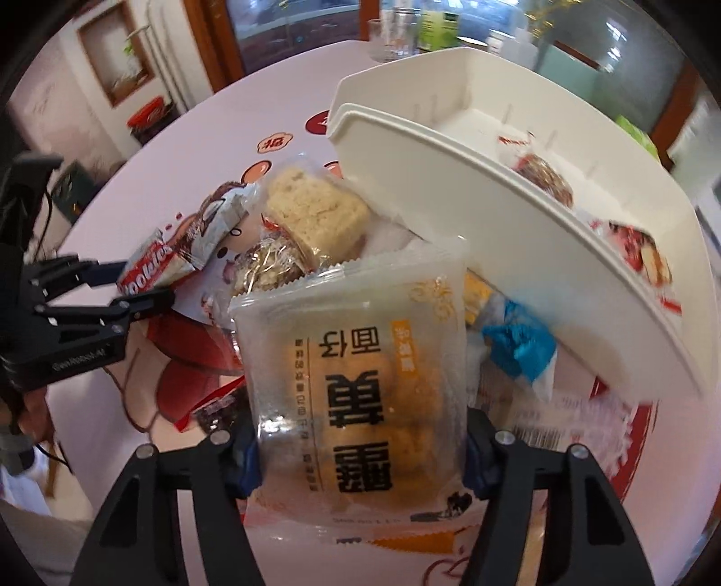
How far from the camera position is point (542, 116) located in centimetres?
19.9

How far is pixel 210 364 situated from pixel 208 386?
1.4 centimetres

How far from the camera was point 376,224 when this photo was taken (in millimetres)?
189

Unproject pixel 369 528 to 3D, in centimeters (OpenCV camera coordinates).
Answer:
(0.3, 8.0, 7.7)

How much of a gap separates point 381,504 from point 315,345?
0.191 feet

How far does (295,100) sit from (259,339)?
342 millimetres

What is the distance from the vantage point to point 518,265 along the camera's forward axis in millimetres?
129

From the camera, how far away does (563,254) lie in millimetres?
99

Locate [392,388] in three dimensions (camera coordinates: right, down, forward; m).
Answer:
(0.009, 0.024, 0.081)

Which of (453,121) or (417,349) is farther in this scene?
(453,121)

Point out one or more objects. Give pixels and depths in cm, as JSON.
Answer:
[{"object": "translucent pastry packet", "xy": [356, 383], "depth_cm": 8.2}, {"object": "white bin", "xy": [517, 226], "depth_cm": 10.9}]

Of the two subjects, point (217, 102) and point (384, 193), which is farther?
point (217, 102)

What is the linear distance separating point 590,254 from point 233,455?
0.513 feet

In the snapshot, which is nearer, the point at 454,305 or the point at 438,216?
the point at 454,305

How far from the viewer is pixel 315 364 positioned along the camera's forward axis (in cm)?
8.6

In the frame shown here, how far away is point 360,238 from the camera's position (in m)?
0.174

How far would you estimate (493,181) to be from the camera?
10.0 centimetres

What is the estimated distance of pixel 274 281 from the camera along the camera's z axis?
138 millimetres
